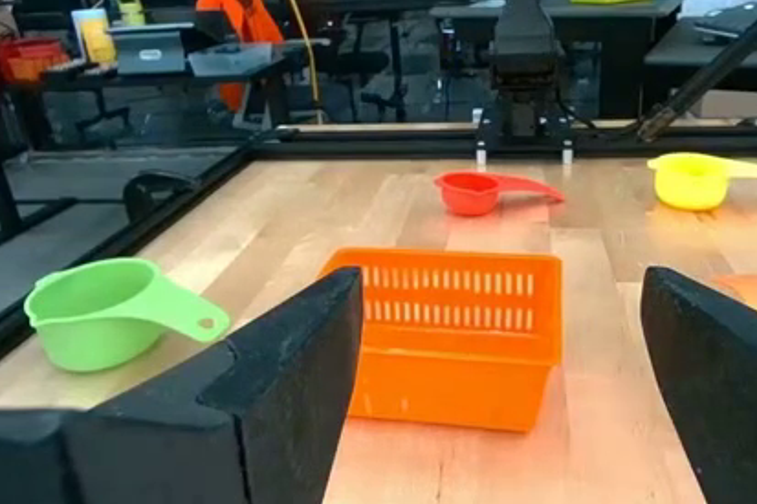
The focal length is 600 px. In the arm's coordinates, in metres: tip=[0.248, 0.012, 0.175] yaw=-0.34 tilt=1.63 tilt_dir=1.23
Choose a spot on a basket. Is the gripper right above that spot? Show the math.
Basket: pixel (449, 330)
Where the gripper would land: below the picture
Error right in the picture ≈ -0.012 m
Error up in the picture ≈ 0.261 m
Picture right, in the arm's axes = (cos(yaw), sin(yaw)) = (cos(-0.34), sin(-0.34)) = (0.943, -0.333)
Picture up, in the arm's axes = (-sin(yaw), cos(yaw)) = (0.333, 0.943)
Move = error right × picture right + error up × picture up = -0.012 × (0.943, -0.333) + 0.261 × (0.333, 0.943) = (0.076, 0.250) m
Target = tip + move = (0.248, 0.012) + (0.076, 0.250) = (0.324, 0.262) m
Length of the move = √(0.076² + 0.250²) = 0.261 m
Lined up (within 0.02 m)? 0.261 ≥ 0.02, so no
